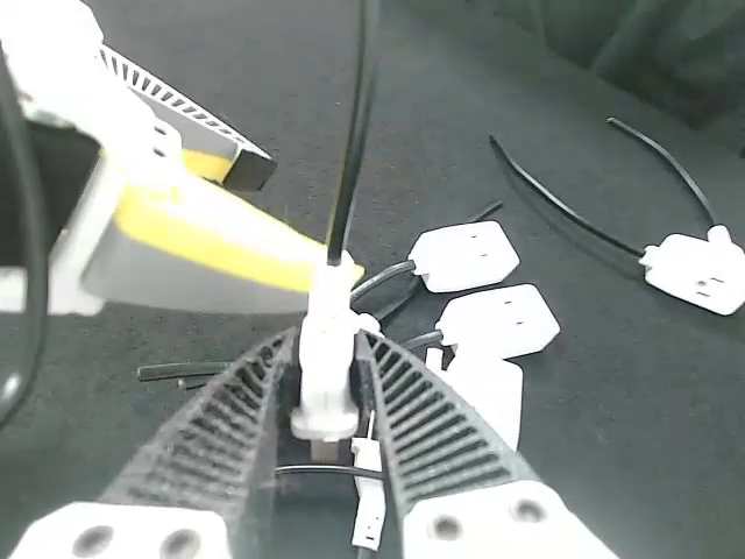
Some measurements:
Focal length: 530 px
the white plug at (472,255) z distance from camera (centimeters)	26.7
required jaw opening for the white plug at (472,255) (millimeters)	33
